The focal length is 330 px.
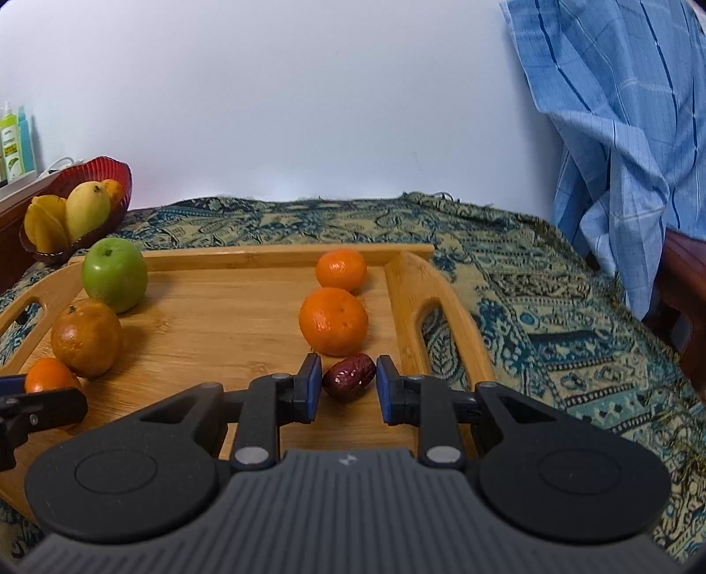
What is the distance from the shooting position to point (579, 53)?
14.40 inches

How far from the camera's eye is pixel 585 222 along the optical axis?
43.7cm

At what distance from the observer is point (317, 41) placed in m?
0.445

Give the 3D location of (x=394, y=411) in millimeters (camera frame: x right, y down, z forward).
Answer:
(14, 40, 96)

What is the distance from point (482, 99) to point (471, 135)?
73mm

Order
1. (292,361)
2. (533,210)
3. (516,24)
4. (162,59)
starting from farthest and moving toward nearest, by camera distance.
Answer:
(533,210)
(162,59)
(516,24)
(292,361)

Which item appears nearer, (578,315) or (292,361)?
(292,361)

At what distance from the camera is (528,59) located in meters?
0.396

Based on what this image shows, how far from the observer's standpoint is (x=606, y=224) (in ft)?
1.333

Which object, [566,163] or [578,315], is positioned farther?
[566,163]

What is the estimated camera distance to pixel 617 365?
0.188m

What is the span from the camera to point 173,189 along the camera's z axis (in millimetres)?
578

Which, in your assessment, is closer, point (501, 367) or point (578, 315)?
point (501, 367)

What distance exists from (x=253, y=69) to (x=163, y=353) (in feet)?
1.647

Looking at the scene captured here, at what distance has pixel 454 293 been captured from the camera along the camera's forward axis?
0.635ft

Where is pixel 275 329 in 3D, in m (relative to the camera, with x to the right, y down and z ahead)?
(-0.050, 0.032, 0.214)

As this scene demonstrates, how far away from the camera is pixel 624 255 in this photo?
0.347 metres

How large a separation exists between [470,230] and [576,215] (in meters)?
0.310

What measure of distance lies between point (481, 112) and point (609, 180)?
0.270 m

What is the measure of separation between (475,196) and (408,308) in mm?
460

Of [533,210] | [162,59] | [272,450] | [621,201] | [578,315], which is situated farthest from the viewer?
[533,210]

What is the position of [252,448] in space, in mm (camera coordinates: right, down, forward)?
(-20, 34, 59)

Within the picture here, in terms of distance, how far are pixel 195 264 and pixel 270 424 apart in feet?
0.805
